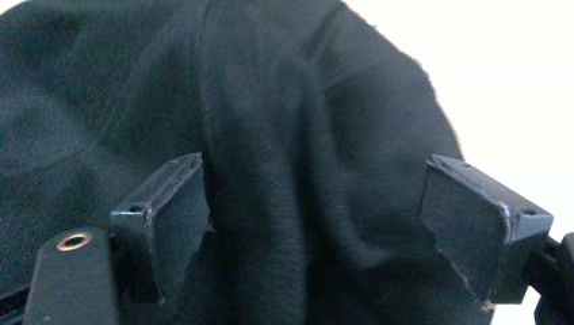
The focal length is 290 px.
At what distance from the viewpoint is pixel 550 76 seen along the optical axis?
0.25 m

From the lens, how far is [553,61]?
0.26 m

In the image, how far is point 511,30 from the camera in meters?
0.27

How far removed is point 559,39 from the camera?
264 millimetres

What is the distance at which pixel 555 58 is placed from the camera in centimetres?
25.7

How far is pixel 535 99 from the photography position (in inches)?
9.57

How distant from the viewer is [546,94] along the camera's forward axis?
24.4cm
